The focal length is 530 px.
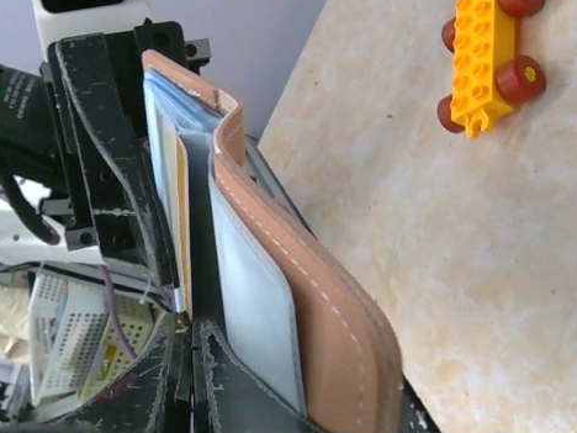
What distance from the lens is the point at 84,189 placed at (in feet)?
0.81

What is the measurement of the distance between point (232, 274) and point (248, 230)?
1.2cm

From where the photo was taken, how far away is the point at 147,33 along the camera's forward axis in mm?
234

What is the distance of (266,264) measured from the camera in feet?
0.32

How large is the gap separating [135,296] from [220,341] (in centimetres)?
80.6

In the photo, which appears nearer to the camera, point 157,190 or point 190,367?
point 190,367

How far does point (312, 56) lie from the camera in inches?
26.45

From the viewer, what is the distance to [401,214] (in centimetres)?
43.5

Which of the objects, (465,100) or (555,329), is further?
(465,100)

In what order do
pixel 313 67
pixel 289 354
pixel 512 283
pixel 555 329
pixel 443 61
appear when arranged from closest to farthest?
1. pixel 289 354
2. pixel 555 329
3. pixel 512 283
4. pixel 443 61
5. pixel 313 67

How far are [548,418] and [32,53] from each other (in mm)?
666

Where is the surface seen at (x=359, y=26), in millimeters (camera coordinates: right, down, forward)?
(71, -198, 589)

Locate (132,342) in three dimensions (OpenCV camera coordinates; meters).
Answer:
(-0.277, 0.223, 0.907)

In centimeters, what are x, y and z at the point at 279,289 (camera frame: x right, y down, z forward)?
(-0.2, 1.3, 9.4)

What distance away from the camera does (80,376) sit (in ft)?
2.92

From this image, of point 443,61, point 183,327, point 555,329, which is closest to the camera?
point 183,327

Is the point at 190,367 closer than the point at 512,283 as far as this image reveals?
Yes

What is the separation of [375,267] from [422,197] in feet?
0.22

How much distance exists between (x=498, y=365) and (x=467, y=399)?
0.03 meters

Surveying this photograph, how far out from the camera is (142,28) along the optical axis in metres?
0.23

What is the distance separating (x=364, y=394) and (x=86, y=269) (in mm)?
799

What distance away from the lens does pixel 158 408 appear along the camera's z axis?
0.258 ft

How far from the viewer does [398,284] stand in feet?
1.35
